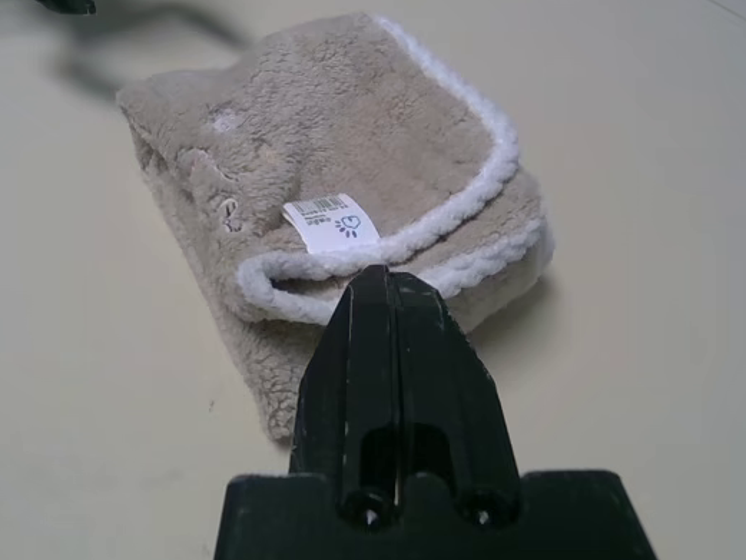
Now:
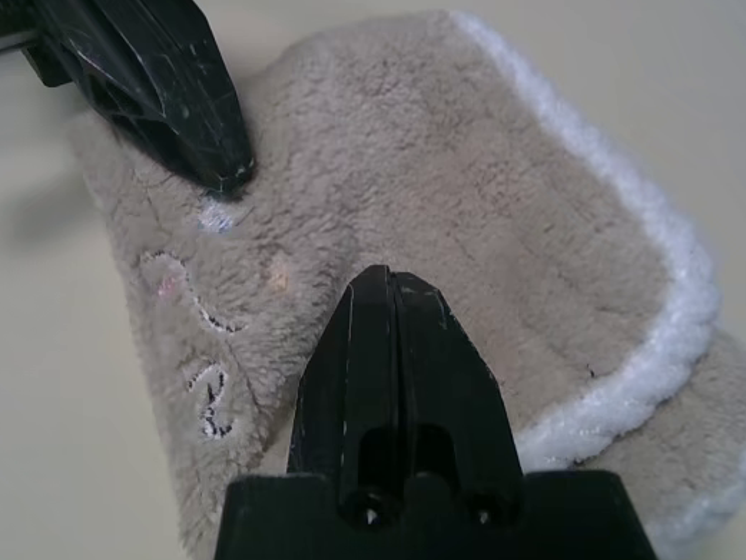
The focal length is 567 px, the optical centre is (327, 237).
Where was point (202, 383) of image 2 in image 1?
[223, 207]
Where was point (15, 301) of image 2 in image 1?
[84, 209]
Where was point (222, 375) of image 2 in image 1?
[234, 203]
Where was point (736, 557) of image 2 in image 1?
[561, 329]
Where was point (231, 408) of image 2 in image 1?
[240, 217]
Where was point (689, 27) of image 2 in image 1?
[558, 37]
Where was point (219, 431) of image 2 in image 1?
[234, 230]
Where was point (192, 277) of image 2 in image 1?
[212, 155]
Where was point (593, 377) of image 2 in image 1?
[451, 194]
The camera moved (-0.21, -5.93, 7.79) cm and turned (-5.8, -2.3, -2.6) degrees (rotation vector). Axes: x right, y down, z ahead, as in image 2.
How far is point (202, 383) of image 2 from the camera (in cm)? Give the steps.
Same point in image 1: (223, 207)
Lens distortion: small
With the camera's turn undone = (223, 207) rotated by (5.8, 2.3, 2.6) degrees = (248, 145)
Shift in y = 145 - 383 = -238 px
Pixels from centre = 145 - 237 = -92 px
Depth = (focal length * move down - pixels from centre * move ahead) / shift = (567 * (-5.93) - (-92) * 7.79) / (-238) = (-3362.31 - (-716.68)) / (-238) = -2645.63 / (-238) = 11.1 cm
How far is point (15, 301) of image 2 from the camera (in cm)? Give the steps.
Same point in image 1: (84, 209)
Lens distortion: small
With the camera's turn undone = (84, 209) rotated by (5.8, 2.3, 2.6) degrees = (111, 141)
Shift in y = 141 - 301 = -160 px
Pixels from centre = 141 - 237 = -96 px
Depth = (focal length * move down - pixels from centre * move ahead) / shift = (567 * (-5.93) - (-96) * 7.79) / (-160) = (-3362.31 - (-747.84)) / (-160) = -2614.47 / (-160) = 16.3 cm
